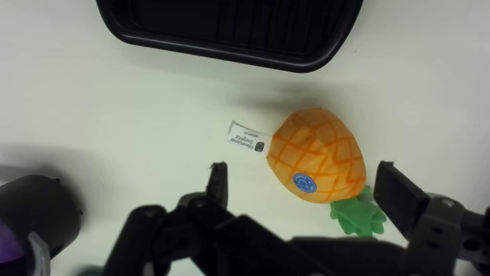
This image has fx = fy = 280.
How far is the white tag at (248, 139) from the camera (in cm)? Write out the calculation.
Real size: about 2.5 cm
Edges: (244, 149), (252, 130)
Size in the image = sqrt((252 - 244)^2 + (149 - 130)^2) = 21 px
Distance from the camera = focal length * real size / size in the image = 280 * 2.5 / 21 = 33.3 cm
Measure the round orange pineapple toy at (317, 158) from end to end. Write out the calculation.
Real size: about 8.9 cm
Edges: (284, 122), (353, 196)
Size in the image = sqrt((353 - 284)^2 + (196 - 122)^2) = 101 px
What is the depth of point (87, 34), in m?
0.32
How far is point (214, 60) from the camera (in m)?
0.30
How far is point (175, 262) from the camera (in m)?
0.41
